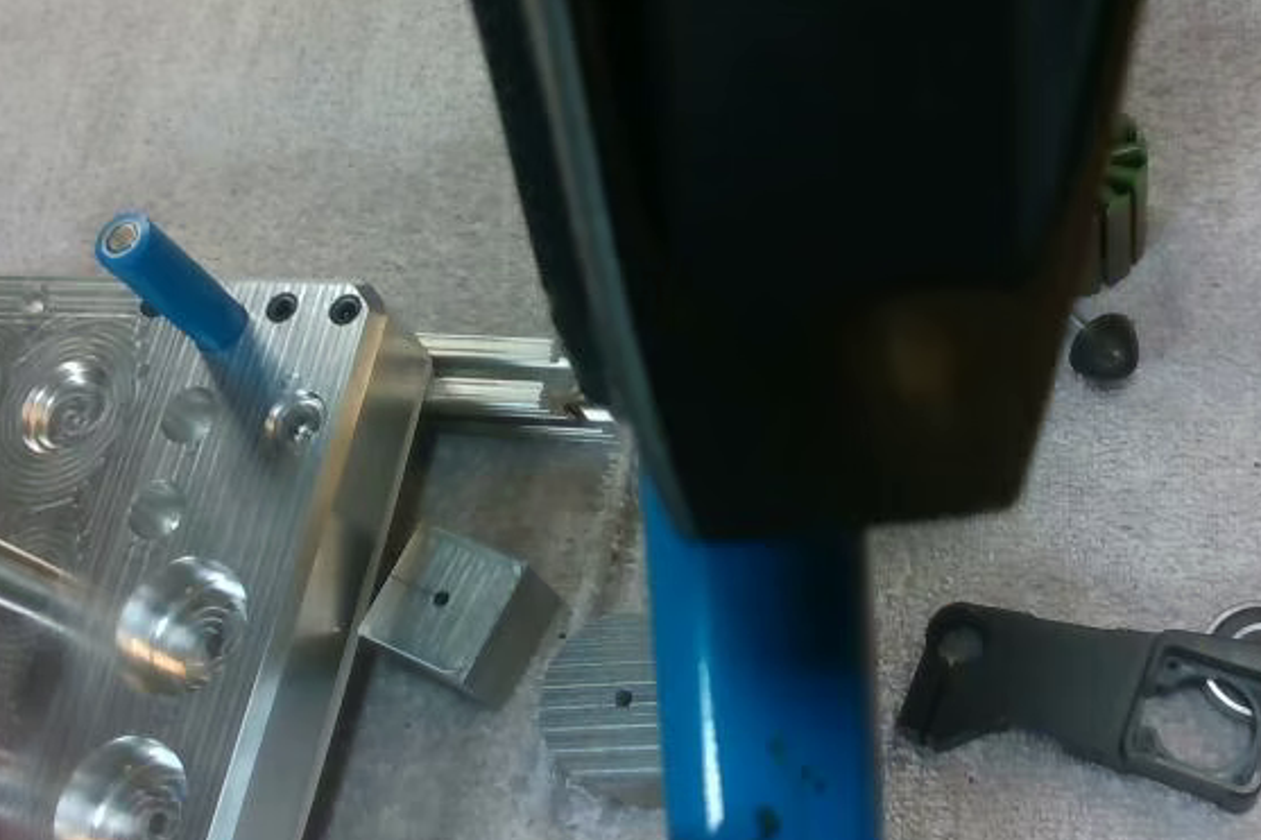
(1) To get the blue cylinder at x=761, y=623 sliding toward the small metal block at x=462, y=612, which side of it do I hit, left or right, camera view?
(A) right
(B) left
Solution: (A)
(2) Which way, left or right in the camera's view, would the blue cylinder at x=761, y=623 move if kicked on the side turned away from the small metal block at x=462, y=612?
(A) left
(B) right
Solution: (A)
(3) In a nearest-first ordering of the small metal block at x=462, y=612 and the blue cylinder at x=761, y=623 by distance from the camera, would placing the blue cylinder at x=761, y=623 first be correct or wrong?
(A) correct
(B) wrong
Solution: (A)
